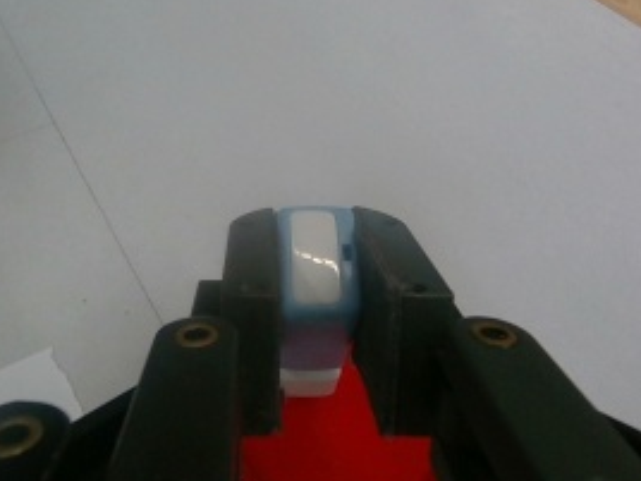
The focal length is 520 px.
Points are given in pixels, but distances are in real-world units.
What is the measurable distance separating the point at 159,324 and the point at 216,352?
104 mm

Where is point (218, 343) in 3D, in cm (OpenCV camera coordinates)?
(-1.4, 1.4, 6.8)

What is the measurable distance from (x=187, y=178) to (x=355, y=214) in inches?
4.54

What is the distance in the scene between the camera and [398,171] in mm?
214

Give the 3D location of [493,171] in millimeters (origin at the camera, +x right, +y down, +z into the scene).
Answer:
(71, -29, 222)

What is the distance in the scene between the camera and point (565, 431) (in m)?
0.057

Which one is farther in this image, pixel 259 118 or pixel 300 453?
pixel 259 118

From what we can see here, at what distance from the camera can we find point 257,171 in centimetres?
20.4

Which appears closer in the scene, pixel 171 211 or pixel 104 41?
pixel 171 211

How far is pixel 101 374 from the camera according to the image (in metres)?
0.151

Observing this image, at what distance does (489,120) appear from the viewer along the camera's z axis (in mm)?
238

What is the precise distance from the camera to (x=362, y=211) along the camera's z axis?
99 mm

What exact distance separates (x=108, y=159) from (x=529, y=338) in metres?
0.171

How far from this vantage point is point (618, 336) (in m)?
0.187

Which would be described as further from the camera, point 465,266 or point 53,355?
point 465,266

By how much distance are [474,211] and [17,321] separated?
0.167m

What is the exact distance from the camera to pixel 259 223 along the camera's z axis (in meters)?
0.096

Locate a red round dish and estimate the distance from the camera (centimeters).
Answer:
(324,441), 13.9 centimeters
